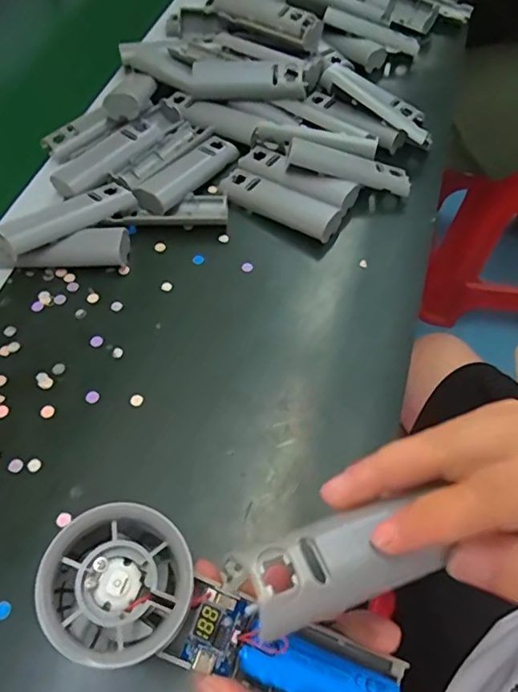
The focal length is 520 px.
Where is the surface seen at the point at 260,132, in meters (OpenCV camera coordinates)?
(0.001, -0.188, 0.464)

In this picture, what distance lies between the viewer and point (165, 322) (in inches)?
14.85

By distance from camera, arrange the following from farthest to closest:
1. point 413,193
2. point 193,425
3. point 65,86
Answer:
point 65,86
point 413,193
point 193,425

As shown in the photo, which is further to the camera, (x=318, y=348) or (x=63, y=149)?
(x=63, y=149)

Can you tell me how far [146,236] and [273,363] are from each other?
15.3 centimetres

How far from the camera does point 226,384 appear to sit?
352 mm

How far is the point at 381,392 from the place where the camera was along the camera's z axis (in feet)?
1.10

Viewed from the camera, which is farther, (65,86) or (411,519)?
(65,86)

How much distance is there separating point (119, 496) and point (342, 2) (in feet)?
1.86

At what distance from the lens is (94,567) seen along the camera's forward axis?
205mm

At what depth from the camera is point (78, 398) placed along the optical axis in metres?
0.34

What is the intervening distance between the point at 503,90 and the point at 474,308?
1.938 feet

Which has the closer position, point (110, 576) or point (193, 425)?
point (110, 576)

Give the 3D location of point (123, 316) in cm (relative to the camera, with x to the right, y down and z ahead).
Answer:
(-9.9, -2.1, 38.1)

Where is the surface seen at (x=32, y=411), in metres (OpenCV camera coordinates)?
(-0.146, 0.042, 0.338)

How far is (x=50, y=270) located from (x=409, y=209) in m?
0.30

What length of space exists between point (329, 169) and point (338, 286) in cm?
10.8

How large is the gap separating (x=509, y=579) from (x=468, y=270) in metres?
1.14

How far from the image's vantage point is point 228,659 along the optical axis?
213 mm

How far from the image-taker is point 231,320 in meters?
0.38

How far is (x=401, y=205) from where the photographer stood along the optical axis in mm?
444

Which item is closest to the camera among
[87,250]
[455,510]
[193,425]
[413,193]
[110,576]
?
[455,510]

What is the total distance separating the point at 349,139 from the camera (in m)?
0.45
